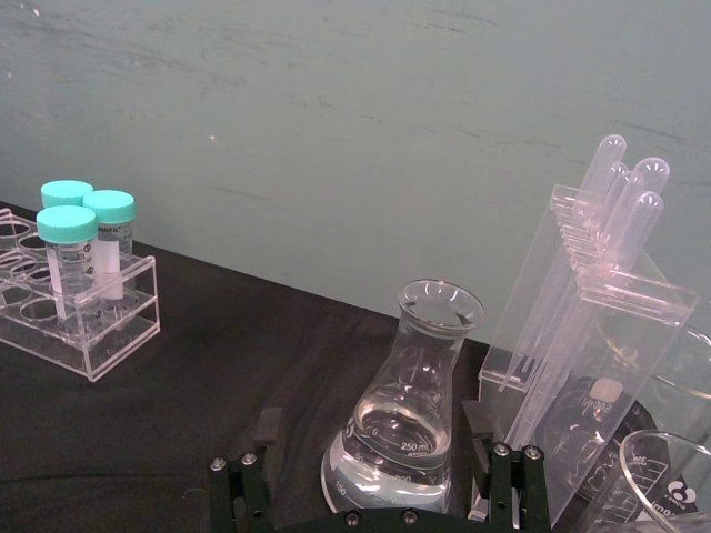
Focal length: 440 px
- From where this photo was taken, how far away is the flask at <408, 412>? Answer in a sentence.
- Relative to the camera, the flask at <408, 412> sits at a depth of 0.23 m.
- Could you estimate how far the surface at <667, 160> is from the camera? Answer in a sentence.
- The surface at <667, 160> appears at a camera distance of 0.57 m.
- please estimate depth for the surface at <622, 61>
Answer in a sentence.
- The surface at <622, 61> sits 0.53 m from the camera.
- I want to know how far the surface at <276, 141> is from the camera. Answer in a sentence.
- The distance between the camera and the surface at <276, 141> comes out to 0.70 m.
- Estimate the real-world distance between the surface at <348, 106> and the flask at <408, 412>. Answer in a sentence.
- A straight line from the surface at <348, 106> to the flask at <408, 412> would be 0.52 m long.
- I'd like the distance from the camera to the surface at <348, 106>. Answer in a sentence.
- The z-distance from the camera to the surface at <348, 106> is 0.64 m.
- distance camera the surface at <449, 166>
Answer in a sentence.
- In this image, the depth of the surface at <449, 166> is roughly 0.64 m.
- Estimate how far the surface at <622, 61> lies from the surface at <84, 78> in the physical scene. Answer in a sentence.
- The distance from the surface at <84, 78> to the surface at <622, 61> is 0.82 m.
